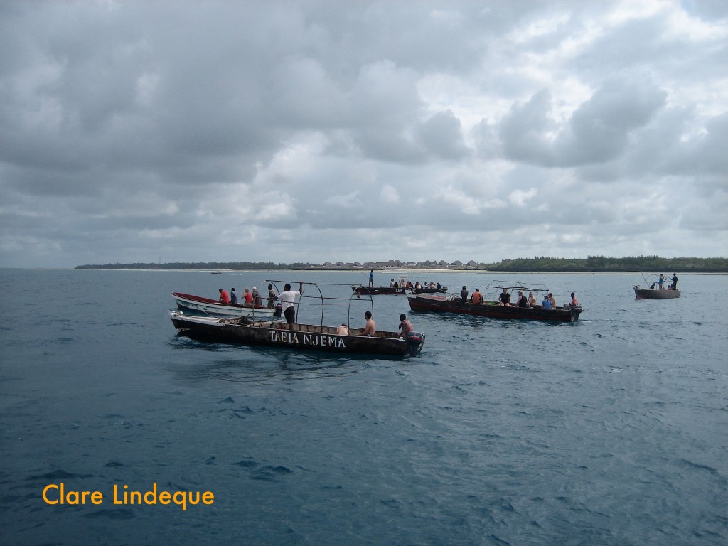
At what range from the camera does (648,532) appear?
8531 millimetres

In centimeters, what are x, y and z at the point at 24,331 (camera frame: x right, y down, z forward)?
(-2295, 396, 3291)

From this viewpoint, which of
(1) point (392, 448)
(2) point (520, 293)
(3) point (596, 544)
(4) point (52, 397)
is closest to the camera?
(3) point (596, 544)

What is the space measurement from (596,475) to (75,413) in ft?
46.7

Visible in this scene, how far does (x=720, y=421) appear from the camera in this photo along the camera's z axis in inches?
565

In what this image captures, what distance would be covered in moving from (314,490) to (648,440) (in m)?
8.99

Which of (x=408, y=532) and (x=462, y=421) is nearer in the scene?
(x=408, y=532)

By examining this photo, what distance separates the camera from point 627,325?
3844 cm

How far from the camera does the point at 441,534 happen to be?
8.40m

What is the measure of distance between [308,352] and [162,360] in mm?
6746

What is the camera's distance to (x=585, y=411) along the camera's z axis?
1522 cm

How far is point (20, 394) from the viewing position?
658 inches

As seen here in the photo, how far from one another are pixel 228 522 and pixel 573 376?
1594 cm

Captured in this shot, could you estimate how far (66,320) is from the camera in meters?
40.2

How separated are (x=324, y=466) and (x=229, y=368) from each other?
10864 mm

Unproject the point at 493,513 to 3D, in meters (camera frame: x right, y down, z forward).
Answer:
(2.41, 4.47, 9.05)

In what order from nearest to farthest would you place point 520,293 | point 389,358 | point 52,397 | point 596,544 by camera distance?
point 596,544
point 52,397
point 389,358
point 520,293

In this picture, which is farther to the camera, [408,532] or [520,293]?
[520,293]

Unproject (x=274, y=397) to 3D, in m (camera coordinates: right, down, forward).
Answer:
(-3.00, 4.16, 16.25)

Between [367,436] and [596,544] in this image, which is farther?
[367,436]

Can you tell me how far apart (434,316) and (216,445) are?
1266 inches

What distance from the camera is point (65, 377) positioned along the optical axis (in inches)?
757

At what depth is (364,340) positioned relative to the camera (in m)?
22.8
